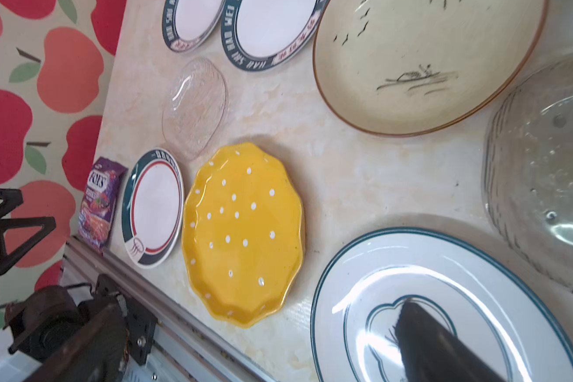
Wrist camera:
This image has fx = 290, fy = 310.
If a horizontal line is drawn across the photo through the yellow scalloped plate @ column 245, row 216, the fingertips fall below it.
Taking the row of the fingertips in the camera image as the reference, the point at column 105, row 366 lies below it.
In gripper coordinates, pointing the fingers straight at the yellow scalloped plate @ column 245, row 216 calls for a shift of 1.5 centimeters to the left and 14.0 centimeters down.
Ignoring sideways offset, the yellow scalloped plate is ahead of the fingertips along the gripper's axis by 22.8 centimeters.
